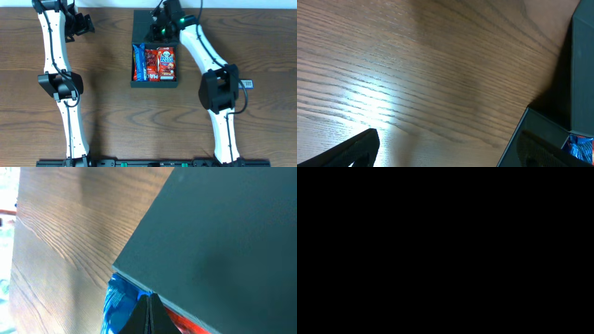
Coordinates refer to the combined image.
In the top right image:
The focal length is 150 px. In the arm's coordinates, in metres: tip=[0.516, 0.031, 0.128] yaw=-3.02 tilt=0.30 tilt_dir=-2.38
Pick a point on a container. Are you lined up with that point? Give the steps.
Container: at (543, 124)
Where the gripper would land: (424, 81)
Gap right in the image ≈ 0.185 m
Gap up in the image ≈ -0.071 m
Image right, in the arm's axes = (cos(yaw), sin(yaw)) = (cos(-3.02), sin(-3.02)) = (-0.993, -0.121)
Image up, in the arm's axes = (-sin(yaw), cos(yaw)) = (0.121, -0.993)
Move = gap right × image right + gap up × image up = 0.185 × (-0.993, -0.121) + (-0.071) × (0.121, -0.993) = (-0.192, 0.048) m
Goal = tip + move = (0.516, 0.031) + (-0.192, 0.048) = (0.324, 0.079) m
Distance to move = √((-0.192)² + 0.048²) = 0.198 m
Lined up (within 0.02 m)? 0.198 ≥ 0.02, so no
